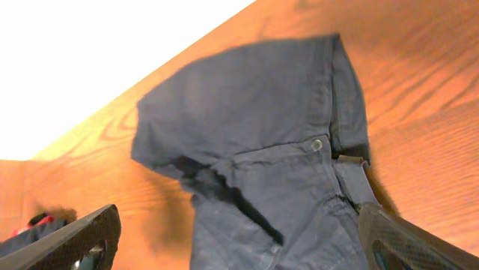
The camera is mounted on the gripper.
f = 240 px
**Question:** Hey, is the navy fabric seen at (251, 121) within 30 inches of your fingertips right now? Return a boolean.
**Answer:** True

